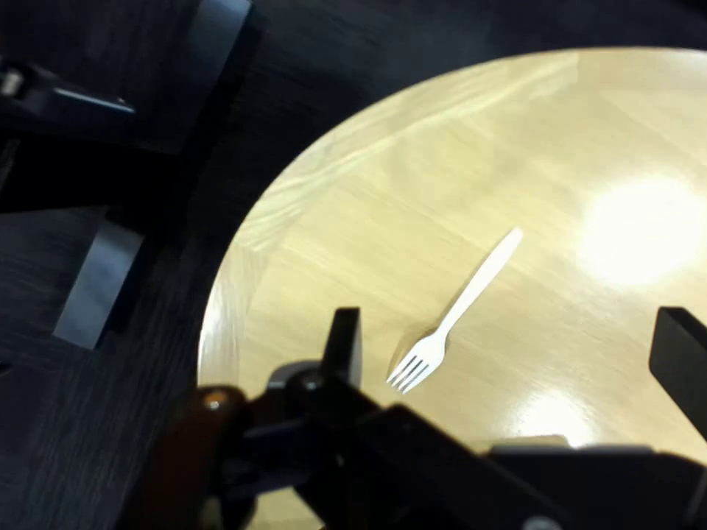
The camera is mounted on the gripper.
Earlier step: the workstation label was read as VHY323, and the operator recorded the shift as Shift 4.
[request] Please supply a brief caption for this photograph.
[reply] White fork on a round wooden table
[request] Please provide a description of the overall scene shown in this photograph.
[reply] A white fork lies on a round, light wooden tabletop that reflects bright light. Dark gripper parts are visible along the lower and right edges of the view. The floor beyond the table is dark, with grey bar-like pieces visible at the left.
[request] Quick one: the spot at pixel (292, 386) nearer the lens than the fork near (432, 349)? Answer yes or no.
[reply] Yes.
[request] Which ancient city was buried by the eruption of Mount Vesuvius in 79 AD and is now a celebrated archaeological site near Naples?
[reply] The city was Pompeii.
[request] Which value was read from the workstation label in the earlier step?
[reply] VHY323
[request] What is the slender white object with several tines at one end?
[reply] A fork
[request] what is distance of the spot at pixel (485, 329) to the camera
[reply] 43.1 centimetres.
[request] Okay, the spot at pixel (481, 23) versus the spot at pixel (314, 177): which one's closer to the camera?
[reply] The spot at pixel (314, 177).
